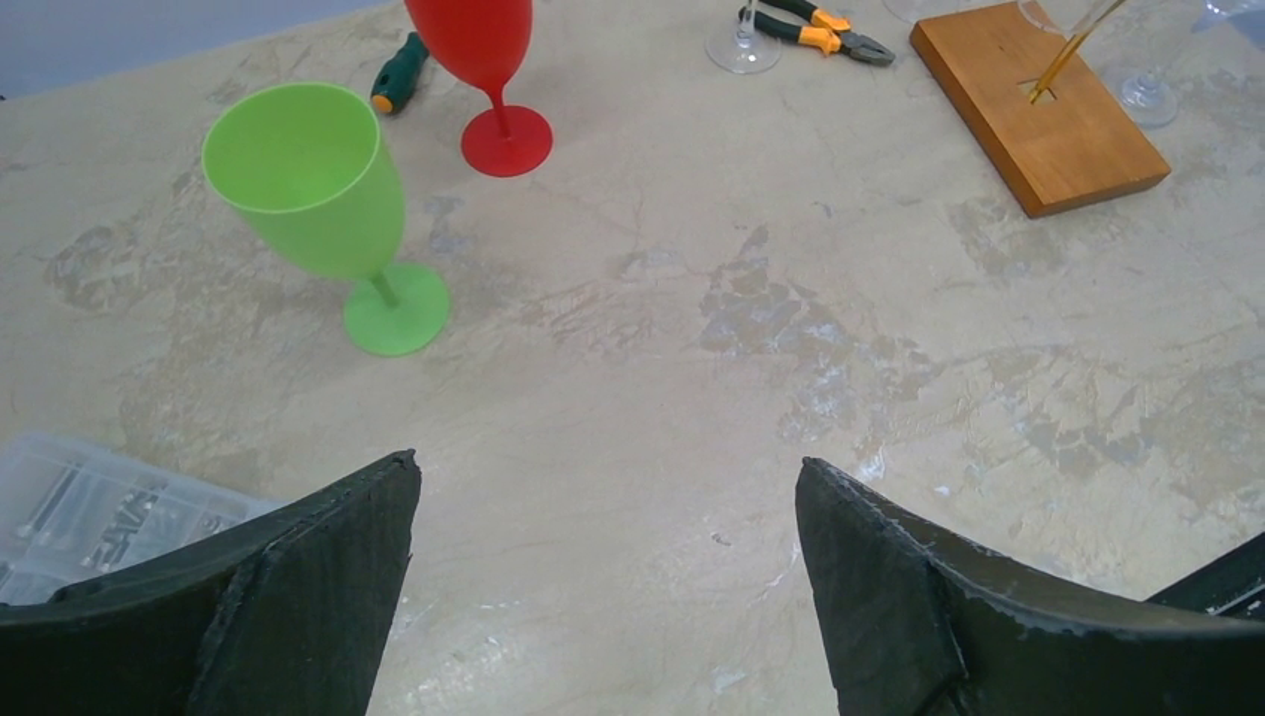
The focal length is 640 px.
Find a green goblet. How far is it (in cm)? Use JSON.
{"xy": [296, 157], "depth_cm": 35.1}
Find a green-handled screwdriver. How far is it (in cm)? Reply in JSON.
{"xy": [402, 70], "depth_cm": 52.3}
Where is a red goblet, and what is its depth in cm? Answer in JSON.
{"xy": [476, 30], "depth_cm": 38.9}
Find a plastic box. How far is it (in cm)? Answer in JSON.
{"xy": [99, 510], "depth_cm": 35.9}
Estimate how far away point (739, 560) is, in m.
0.39
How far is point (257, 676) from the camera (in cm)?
8.3
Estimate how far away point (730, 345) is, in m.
0.45
